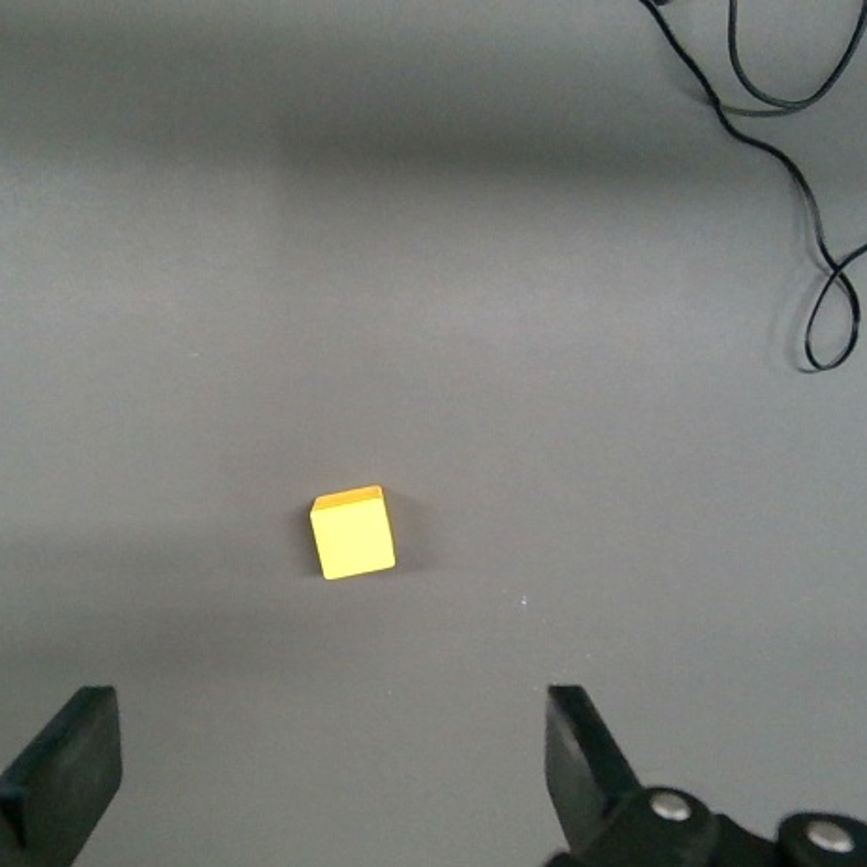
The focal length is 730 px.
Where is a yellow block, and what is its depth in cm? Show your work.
Position in the image: (350, 525)
Edge pixels: (344, 491), (360, 572)
Apparent size = sqrt((360 - 344)**2 + (572 - 491)**2) = 83 px
Physical size ~ 5.9 cm
Depth = focal length * physical size / apparent size = 730 * 5.9 / 83 = 51.9 cm
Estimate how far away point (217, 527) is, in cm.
55.1
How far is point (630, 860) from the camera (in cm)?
9.3
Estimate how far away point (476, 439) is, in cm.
54.2
